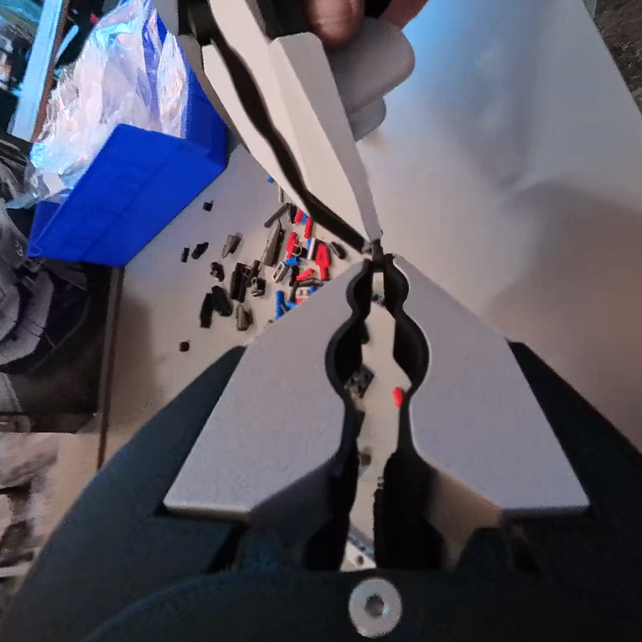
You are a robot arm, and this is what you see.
> From the camera's point of view, is the surface at (515, 137) or the surface at (515, 368) farther away?
The surface at (515, 137).
> What's the depth of the surface at (156, 123) in this frame?
About 44.4 centimetres.
> Could you tell me how far apart the surface at (475, 179) and the surface at (156, 123) really are?
Around 34.7 centimetres.
> How far is the surface at (258, 322) from me, looking through this camera?
Close to 35.5 centimetres.
> Need depth of the surface at (57, 354) from the camera.
The camera is 58.4 centimetres from the surface at (57, 354).
> Report the depth value at the surface at (475, 179).
22.3 centimetres or so.
